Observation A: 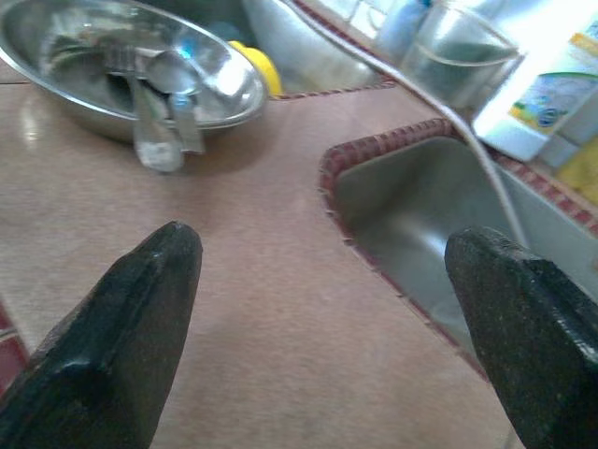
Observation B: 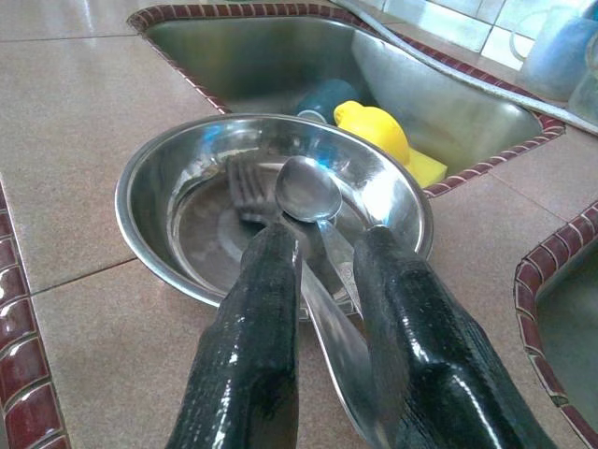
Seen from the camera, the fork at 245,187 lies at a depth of 20 cm.
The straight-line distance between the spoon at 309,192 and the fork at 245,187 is 3 cm.
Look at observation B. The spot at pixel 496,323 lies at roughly 17 cm from the camera.
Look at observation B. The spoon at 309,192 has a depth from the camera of 21 cm.
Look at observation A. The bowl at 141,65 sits 23 cm from the camera.
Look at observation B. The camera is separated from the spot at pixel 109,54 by 32 cm.
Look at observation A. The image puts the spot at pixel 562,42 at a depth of 36 cm.
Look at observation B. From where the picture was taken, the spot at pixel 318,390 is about 13 cm away.
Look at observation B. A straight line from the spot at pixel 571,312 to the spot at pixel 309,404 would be 38 cm long.
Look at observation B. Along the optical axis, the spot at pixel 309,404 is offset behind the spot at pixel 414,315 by 7 cm.
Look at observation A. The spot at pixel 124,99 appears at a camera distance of 22 cm.
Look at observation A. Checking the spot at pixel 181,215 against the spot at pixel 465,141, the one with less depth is the spot at pixel 181,215.
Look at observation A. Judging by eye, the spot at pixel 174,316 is 8 cm from the camera.
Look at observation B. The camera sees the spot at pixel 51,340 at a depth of 13 cm.
